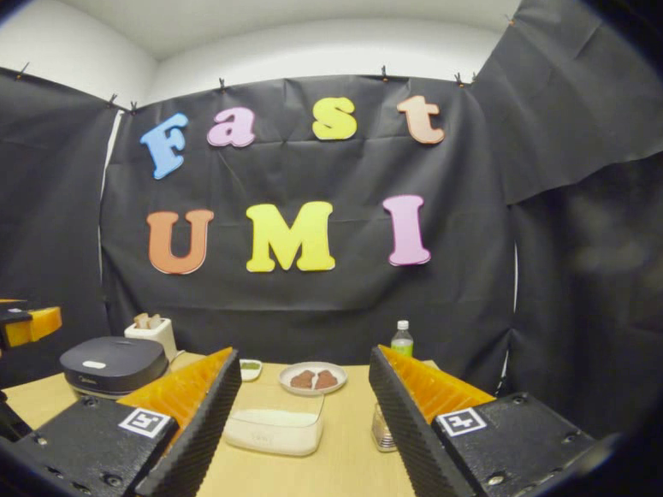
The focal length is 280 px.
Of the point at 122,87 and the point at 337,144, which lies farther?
the point at 122,87

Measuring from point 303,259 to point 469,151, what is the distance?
3.009ft

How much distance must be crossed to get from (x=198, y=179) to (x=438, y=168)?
1035 mm

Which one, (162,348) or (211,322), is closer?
(162,348)

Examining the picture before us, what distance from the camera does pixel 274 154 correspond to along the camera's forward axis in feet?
3.597

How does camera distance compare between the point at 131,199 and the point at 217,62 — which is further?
the point at 217,62

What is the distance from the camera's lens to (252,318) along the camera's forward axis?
104.2 cm

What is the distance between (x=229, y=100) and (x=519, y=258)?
1543 mm

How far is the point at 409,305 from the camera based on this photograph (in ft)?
3.446

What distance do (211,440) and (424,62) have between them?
73.65 inches

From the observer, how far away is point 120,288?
0.969 metres

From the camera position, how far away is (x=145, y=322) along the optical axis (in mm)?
734

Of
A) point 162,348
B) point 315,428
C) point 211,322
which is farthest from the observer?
point 211,322

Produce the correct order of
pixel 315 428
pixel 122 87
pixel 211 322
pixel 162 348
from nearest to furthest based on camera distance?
pixel 315 428
pixel 162 348
pixel 211 322
pixel 122 87

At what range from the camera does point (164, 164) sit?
1.051 meters

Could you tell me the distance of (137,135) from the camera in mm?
1045

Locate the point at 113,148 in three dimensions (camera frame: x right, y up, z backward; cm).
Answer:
(-112.4, 60.5, -101.4)

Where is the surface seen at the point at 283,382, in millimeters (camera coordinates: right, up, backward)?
(-128, -442, -703)

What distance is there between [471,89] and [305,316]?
147.0 centimetres

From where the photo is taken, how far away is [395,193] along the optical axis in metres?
1.093

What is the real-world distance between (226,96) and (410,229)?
1.126 meters

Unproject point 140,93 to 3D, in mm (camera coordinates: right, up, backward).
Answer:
(-1537, 1484, -1522)

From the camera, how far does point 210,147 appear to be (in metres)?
1.084
